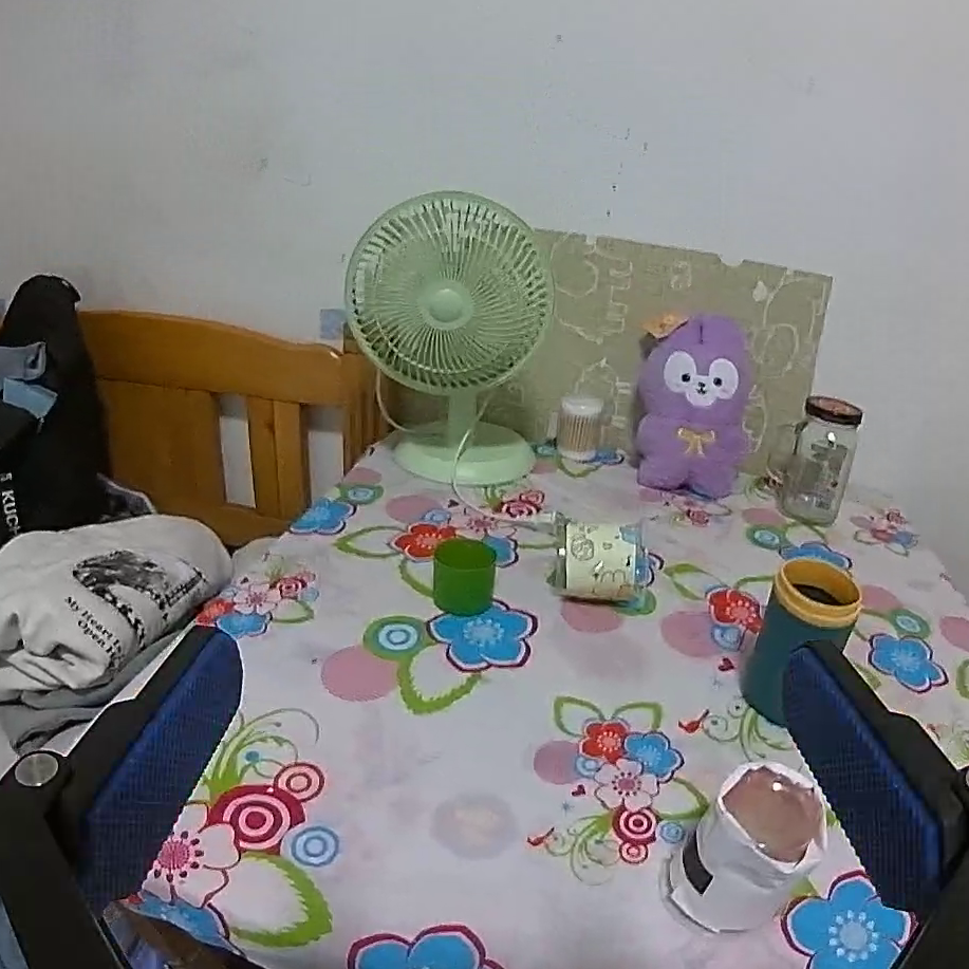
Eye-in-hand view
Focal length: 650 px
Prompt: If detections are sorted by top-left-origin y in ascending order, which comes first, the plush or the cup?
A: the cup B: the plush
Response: B

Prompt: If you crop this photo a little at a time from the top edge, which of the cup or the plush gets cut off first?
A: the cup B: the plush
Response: B

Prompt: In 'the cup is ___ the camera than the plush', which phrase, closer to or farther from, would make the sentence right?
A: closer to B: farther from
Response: A

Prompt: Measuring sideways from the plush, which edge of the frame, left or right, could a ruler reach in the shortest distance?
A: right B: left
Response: A

